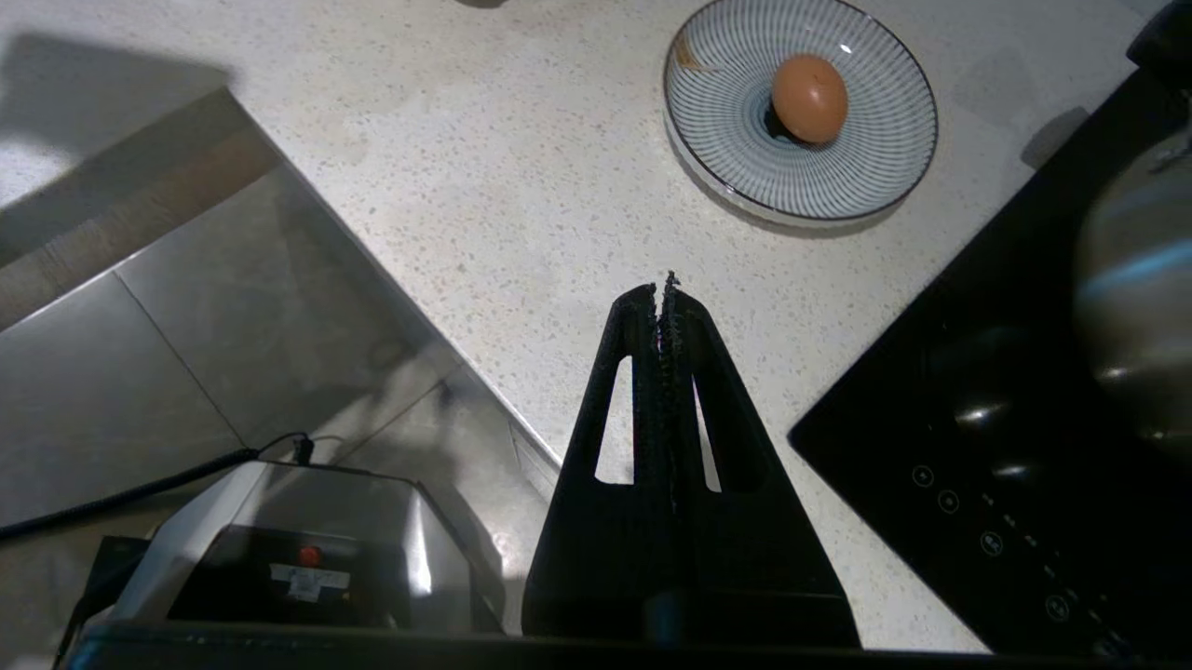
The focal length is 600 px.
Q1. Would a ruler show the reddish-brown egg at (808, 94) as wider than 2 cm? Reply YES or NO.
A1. YES

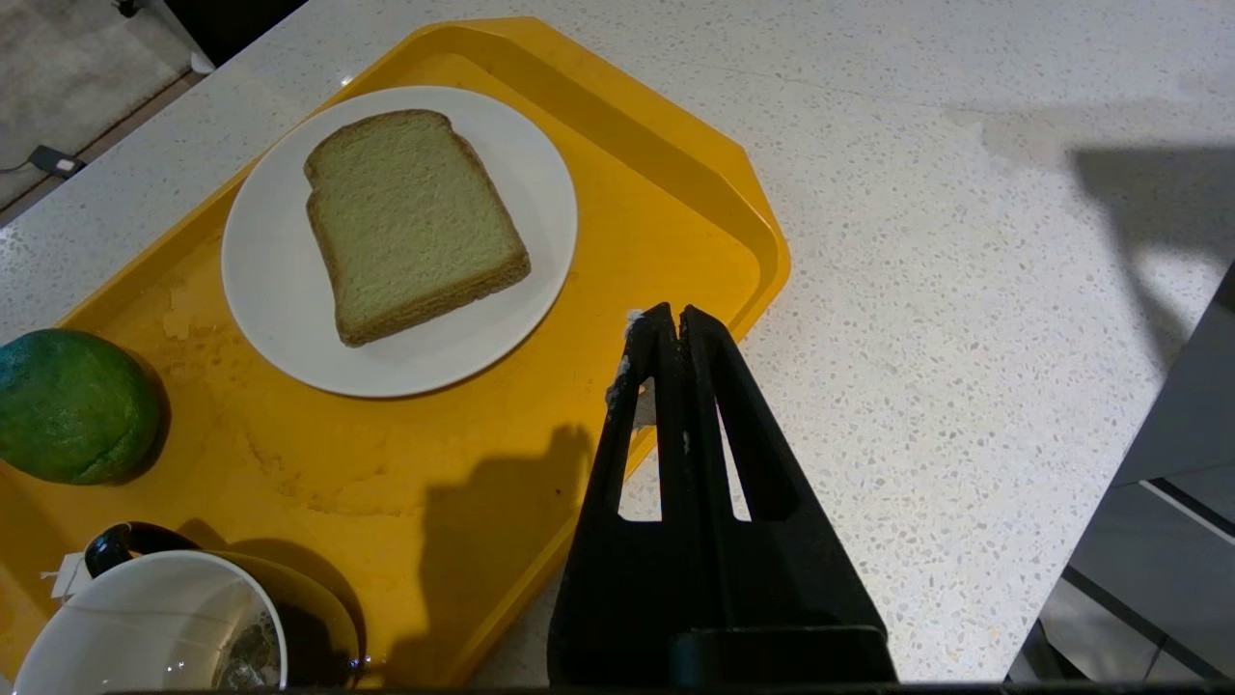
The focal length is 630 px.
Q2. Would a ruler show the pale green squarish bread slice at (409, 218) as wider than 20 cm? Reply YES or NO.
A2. NO

